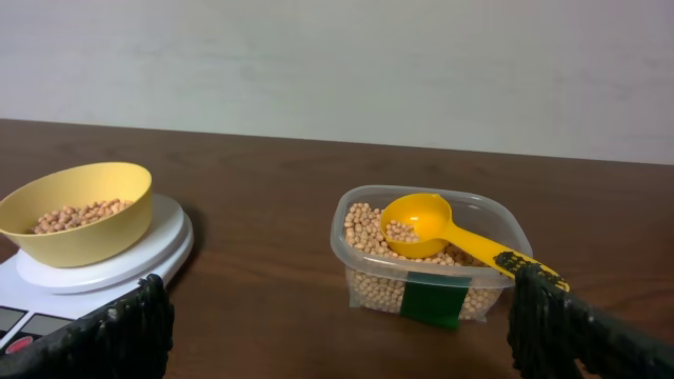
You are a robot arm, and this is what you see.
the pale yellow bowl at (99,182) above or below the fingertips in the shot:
above
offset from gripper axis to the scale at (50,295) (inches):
left: 9.2, down: 4.9
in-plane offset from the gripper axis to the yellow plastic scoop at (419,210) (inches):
right: 3.2, down: 3.3
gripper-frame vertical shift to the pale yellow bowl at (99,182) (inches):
down: 2.6
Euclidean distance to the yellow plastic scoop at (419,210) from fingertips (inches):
9.6
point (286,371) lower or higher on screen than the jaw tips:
lower
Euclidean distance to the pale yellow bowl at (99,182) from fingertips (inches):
13.6
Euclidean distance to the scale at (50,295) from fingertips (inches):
11.8
